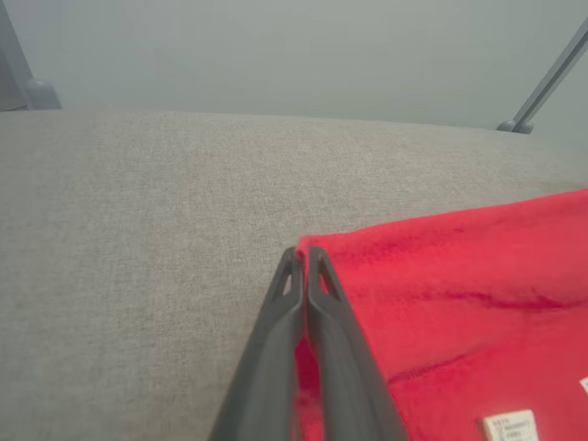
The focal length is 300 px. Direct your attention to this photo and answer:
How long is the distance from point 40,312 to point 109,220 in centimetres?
5.5

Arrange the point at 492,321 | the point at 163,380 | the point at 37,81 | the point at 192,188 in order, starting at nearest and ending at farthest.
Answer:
1. the point at 163,380
2. the point at 492,321
3. the point at 192,188
4. the point at 37,81

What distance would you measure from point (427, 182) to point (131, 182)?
0.215 m

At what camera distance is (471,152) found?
0.292 meters

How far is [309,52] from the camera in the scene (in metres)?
0.491

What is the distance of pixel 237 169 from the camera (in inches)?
8.57

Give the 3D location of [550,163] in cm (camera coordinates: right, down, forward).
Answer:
(27.7, -6.2, 30.6)

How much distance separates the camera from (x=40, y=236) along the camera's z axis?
0.158 meters

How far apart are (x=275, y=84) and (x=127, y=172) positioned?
39.1 centimetres

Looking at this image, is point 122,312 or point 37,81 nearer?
point 122,312

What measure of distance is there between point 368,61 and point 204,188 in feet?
1.484

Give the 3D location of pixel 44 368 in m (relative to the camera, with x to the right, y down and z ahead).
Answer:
(-0.097, 0.058, 0.119)

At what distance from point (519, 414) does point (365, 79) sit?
21.34 inches

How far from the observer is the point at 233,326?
0.459ft

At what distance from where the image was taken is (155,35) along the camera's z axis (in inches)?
17.21

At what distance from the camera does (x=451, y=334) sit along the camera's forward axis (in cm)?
14.3

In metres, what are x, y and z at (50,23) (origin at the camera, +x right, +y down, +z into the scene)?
(-0.333, -0.269, 0.403)

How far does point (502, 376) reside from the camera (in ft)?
0.445

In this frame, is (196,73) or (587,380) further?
(196,73)

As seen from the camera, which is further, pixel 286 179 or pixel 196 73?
pixel 196 73

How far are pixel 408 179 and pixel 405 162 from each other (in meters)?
0.028

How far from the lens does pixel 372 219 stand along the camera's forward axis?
0.653 ft

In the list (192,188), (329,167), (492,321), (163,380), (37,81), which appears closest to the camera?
(163,380)
